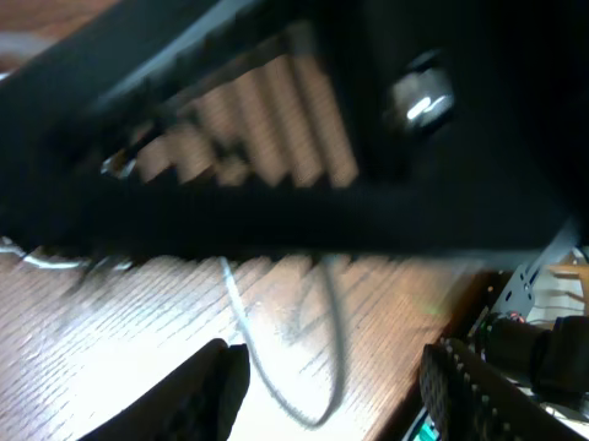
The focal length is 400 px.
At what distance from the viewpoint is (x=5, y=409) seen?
0.229 m

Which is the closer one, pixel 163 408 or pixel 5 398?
pixel 163 408

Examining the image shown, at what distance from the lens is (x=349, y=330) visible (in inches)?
13.96

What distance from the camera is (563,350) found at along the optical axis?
13.01 inches

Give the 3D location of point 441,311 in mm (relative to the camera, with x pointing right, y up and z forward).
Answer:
(162, -101, 423)

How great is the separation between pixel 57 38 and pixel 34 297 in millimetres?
144

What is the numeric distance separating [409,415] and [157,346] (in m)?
0.269

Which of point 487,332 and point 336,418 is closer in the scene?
point 336,418

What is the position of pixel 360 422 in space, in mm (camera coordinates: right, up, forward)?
(62, -189, 367)

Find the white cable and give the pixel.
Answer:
[234,301]

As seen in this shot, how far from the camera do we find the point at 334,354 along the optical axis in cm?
34.7

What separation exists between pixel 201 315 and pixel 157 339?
0.031 meters

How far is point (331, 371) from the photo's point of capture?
0.346m

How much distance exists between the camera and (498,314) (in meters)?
0.438

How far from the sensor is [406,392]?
0.400 m

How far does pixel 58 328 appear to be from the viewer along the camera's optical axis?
0.240 m

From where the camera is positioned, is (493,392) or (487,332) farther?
(487,332)

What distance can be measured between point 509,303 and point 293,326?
0.947 ft
